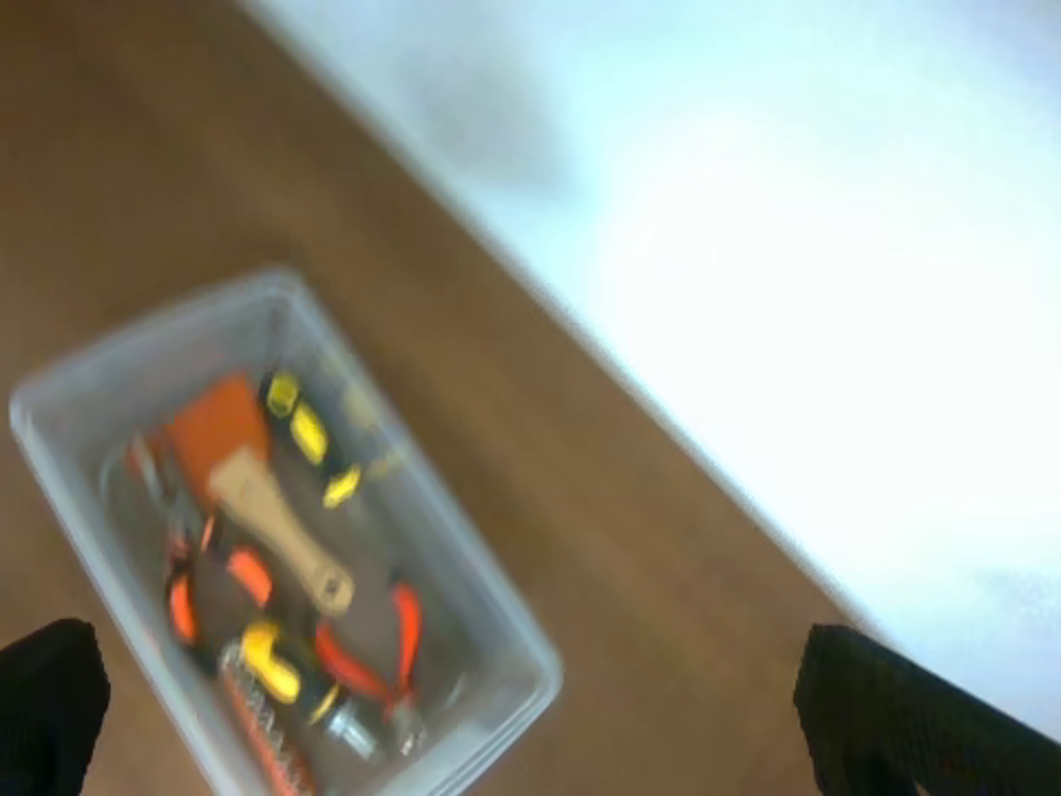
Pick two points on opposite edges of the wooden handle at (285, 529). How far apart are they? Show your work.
Actual size: about 12.8 cm
Endpoints: (222, 464), (351, 598)
Size in the image = sqrt((351 - 222)^2 + (598 - 464)^2) = 186 px
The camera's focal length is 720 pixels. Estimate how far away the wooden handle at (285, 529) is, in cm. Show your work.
Distance from the camera = focal length * actual size / size in the image = 720 * 12.8 / 186 = 49.5 cm
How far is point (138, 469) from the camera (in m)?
0.499
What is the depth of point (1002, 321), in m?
0.380
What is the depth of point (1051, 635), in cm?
47.4
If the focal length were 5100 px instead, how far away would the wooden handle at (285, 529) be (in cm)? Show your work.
Distance from the camera = focal length * actual size / size in the image = 5100 * 12.8 / 186 = 351.0 cm
